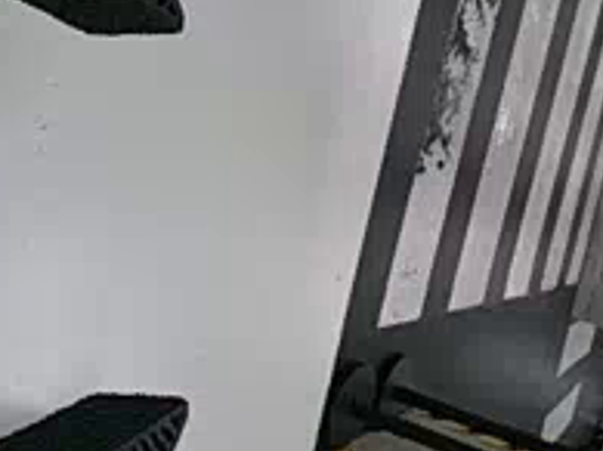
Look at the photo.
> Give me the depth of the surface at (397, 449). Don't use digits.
two hundred sixty-two centimetres
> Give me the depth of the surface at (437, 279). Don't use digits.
three hundred centimetres
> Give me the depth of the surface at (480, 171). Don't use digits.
three hundred fourteen centimetres
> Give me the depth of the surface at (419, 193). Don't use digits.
two hundred sixty-two centimetres
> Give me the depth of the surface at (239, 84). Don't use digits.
fifty centimetres
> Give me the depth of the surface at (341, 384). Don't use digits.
two hundred forty-six centimetres
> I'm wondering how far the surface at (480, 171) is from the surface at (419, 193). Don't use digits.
sixty-seven centimetres
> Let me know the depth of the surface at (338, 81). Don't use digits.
sixty centimetres
